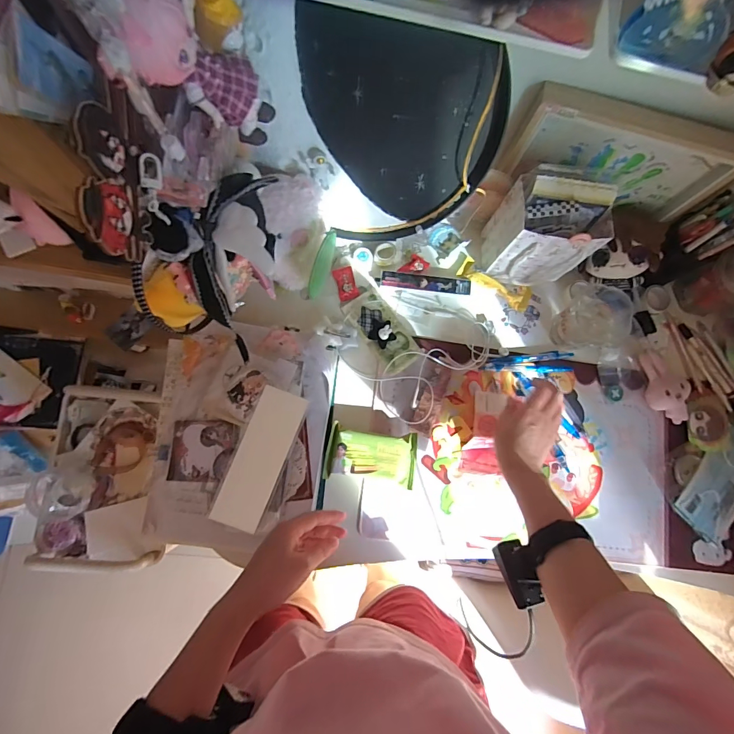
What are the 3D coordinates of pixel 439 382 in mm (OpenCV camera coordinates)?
(109, 23, 580)

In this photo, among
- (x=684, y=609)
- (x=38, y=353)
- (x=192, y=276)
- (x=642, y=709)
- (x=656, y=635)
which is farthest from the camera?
(x=38, y=353)

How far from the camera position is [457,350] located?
596mm

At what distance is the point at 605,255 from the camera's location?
0.587 m

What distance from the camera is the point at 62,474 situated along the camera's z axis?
2.149ft

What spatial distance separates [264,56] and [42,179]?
248 millimetres

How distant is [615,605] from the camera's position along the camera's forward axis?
314mm

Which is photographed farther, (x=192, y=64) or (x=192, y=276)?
(x=192, y=276)

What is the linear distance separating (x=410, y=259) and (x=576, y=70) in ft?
0.967

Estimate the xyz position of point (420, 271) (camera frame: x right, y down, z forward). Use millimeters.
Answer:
(87, -151, 627)

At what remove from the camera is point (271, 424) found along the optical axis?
1.691 ft

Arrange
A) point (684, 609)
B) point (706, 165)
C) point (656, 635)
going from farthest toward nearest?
point (684, 609)
point (706, 165)
point (656, 635)

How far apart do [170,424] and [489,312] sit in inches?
19.42

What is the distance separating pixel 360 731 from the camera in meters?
0.270

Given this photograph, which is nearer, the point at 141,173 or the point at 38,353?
the point at 141,173

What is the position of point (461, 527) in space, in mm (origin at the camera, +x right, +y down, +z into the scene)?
(138, 233, 551)

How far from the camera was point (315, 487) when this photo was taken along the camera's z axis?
1.724 ft

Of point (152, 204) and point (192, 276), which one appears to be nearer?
point (152, 204)

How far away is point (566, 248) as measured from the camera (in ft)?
1.684

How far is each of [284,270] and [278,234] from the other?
63 mm

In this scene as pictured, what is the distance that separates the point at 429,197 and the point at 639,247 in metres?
0.322

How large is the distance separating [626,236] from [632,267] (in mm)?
46

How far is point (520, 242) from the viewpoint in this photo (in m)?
0.518
